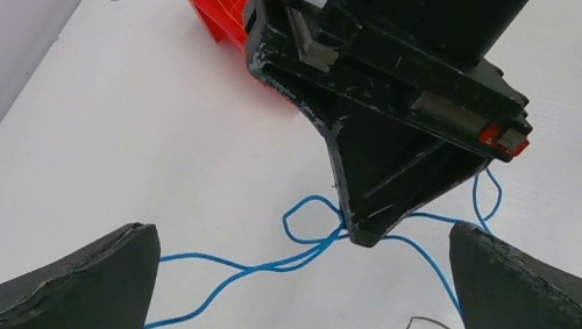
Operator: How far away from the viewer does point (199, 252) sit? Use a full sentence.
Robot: In camera coordinates, point (199, 252) has a depth of 48.0 cm.
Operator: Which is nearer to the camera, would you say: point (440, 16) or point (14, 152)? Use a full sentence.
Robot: Between point (440, 16) and point (14, 152), the one more in the foreground is point (440, 16).
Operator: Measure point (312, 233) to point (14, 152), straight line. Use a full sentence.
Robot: Between point (312, 233) and point (14, 152), the distance is 37.0 cm.
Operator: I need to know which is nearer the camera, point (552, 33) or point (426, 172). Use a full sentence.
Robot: Depth-wise, of point (552, 33) and point (426, 172), the nearer is point (426, 172).
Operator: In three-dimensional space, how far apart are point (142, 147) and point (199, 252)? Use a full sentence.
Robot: The 3D distance between point (142, 147) and point (199, 252) comes to 14.2 cm.
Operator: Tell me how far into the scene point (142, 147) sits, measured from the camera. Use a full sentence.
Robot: Point (142, 147) is at a depth of 54.7 cm.
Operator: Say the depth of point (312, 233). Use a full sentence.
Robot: Point (312, 233) is at a depth of 46.0 cm.
